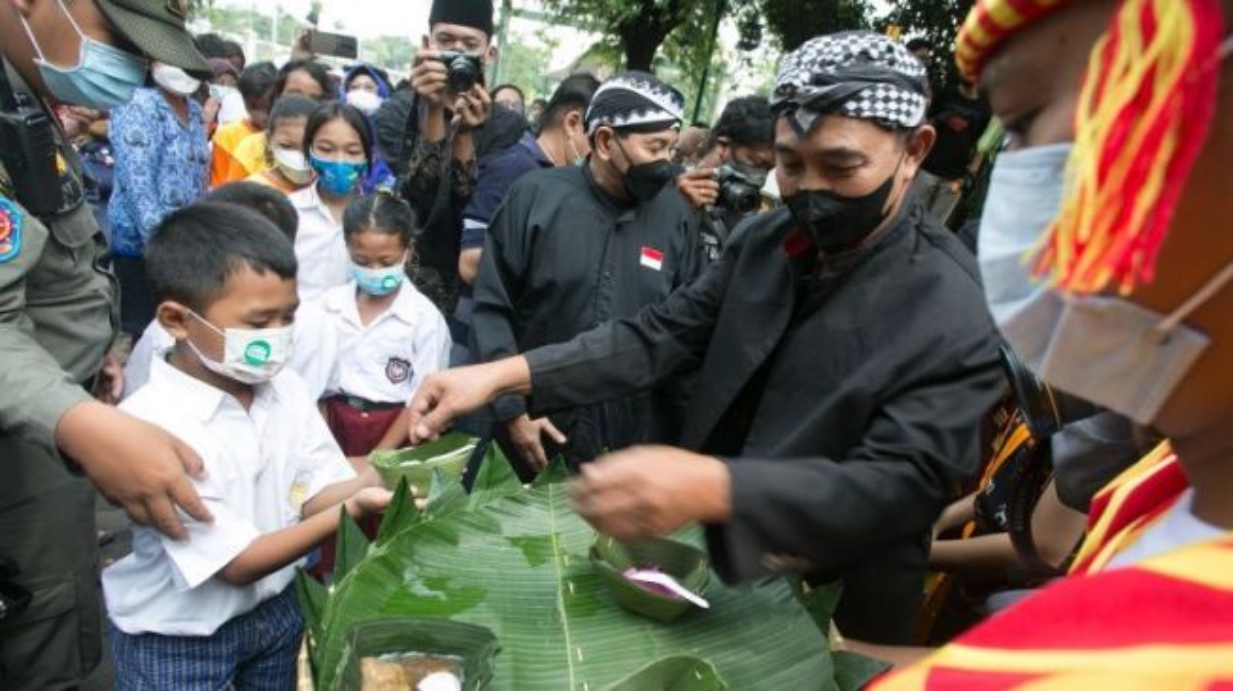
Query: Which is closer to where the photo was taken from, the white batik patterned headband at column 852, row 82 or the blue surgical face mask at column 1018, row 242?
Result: blue surgical face mask
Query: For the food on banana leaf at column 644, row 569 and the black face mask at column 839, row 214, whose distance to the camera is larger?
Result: black face mask
